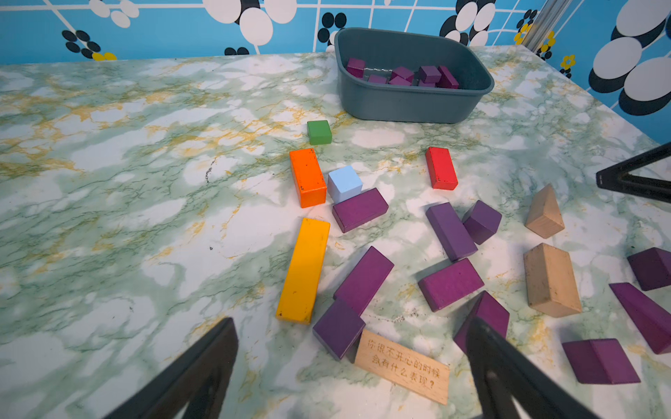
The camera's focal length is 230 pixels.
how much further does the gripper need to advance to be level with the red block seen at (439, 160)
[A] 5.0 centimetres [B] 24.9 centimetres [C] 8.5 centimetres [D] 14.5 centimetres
B
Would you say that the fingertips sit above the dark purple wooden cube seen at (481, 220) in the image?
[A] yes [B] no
B
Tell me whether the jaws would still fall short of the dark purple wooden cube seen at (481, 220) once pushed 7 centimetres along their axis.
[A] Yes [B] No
A
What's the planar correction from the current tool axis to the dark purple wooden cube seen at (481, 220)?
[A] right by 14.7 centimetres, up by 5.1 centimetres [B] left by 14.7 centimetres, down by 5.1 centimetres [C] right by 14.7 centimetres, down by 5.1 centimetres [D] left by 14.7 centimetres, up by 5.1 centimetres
C
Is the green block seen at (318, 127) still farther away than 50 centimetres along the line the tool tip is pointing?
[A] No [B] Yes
A
